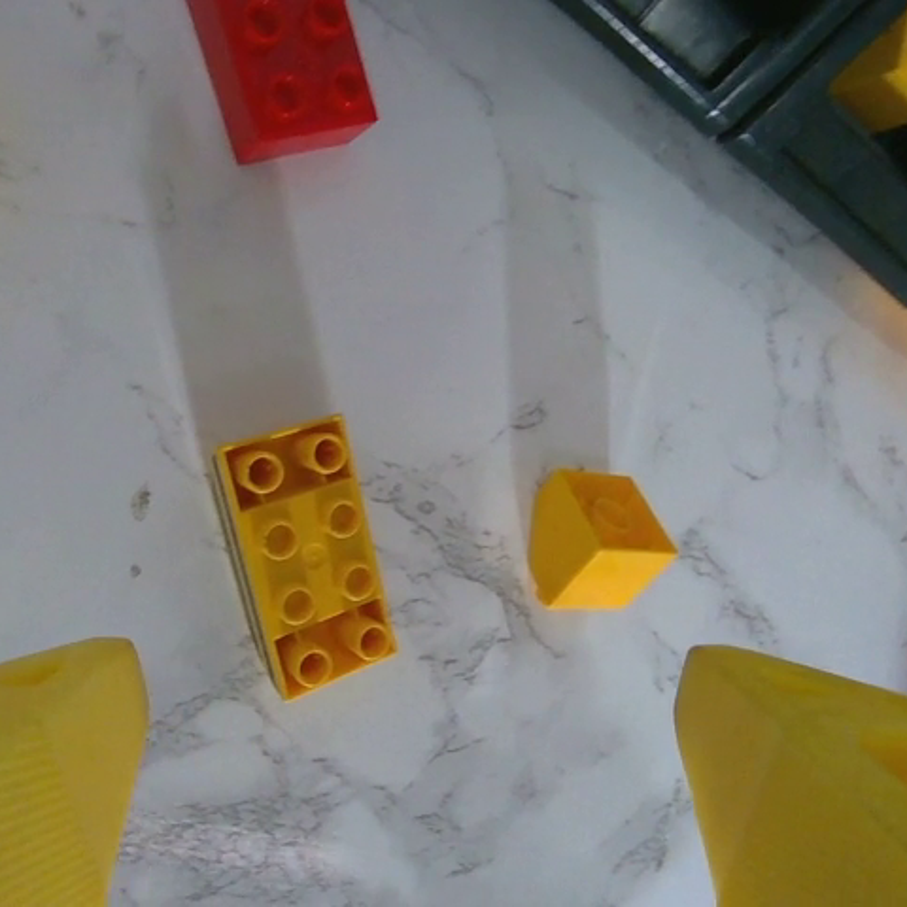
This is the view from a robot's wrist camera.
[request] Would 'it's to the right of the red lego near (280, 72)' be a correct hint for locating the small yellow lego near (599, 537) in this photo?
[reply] yes
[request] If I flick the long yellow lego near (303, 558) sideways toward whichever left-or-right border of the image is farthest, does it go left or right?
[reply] right
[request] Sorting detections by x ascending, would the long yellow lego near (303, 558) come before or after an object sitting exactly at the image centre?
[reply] before
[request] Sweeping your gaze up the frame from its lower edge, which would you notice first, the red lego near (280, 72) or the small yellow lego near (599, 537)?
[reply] the small yellow lego
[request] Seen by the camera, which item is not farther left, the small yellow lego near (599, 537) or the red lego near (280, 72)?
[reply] the small yellow lego
